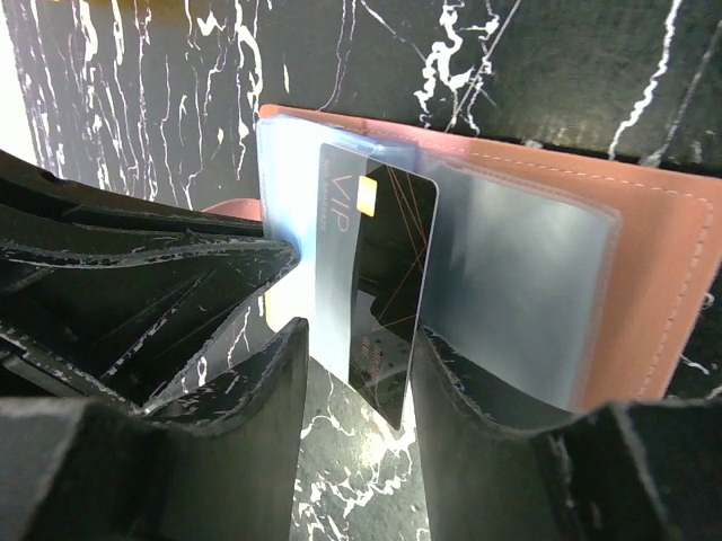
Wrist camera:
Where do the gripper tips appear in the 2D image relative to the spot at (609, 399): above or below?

above

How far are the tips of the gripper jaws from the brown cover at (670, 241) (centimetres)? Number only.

9.1

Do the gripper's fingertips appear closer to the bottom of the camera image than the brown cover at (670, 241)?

yes

